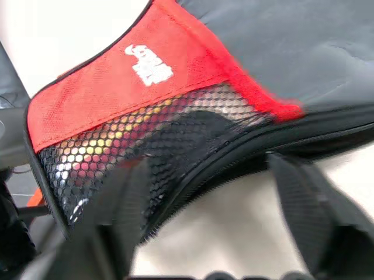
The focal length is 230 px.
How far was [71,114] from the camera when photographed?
14.4 centimetres

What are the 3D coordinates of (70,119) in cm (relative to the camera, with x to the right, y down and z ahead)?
(-7.1, -1.3, 14.2)

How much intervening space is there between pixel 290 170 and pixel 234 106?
0.047 meters

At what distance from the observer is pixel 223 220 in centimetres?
13.6

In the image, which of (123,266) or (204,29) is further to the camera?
(204,29)

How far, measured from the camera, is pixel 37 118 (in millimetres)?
149

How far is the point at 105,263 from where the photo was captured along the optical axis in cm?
6.4

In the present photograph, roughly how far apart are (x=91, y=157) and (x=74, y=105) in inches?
1.59

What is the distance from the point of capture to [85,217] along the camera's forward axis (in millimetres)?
64

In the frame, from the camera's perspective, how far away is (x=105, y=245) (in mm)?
63

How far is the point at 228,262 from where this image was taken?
0.129m

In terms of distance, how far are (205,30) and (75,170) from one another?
0.394 feet

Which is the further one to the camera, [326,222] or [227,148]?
[227,148]

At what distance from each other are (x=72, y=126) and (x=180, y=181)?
7.8 centimetres

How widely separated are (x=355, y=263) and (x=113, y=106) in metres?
0.129

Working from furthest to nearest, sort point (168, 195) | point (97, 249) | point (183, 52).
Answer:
point (183, 52) → point (168, 195) → point (97, 249)

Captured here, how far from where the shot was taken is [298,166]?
0.275 feet

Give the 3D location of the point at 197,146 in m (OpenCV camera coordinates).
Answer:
(0.006, 0.003, 0.114)

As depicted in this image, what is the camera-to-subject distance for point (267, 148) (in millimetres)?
111

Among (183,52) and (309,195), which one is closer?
(309,195)

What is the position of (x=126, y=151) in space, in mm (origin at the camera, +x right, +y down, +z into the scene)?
(-31, 6, 123)

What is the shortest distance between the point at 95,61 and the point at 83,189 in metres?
0.095

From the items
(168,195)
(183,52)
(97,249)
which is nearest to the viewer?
(97,249)
